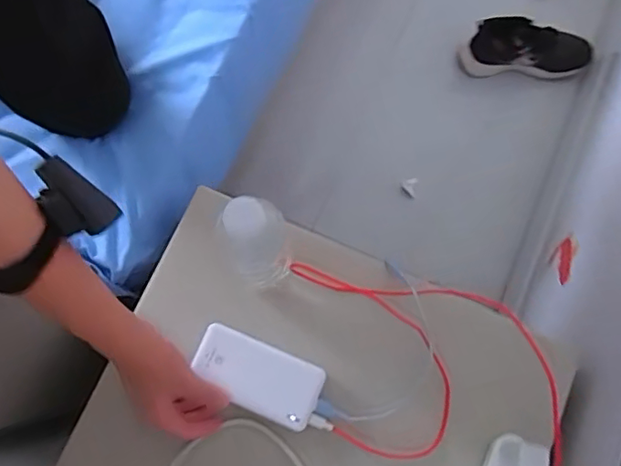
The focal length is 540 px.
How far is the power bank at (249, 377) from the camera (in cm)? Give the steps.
Edge pixels: (196, 350), (317, 403)
Real span ≈ 14.0 cm
Span in the image = sqrt((317 - 196)^2 + (403 - 350)^2) = 132 px
Depth = focal length * real span / span in the image = 540 * 14.0 / 132 = 57.3 cm
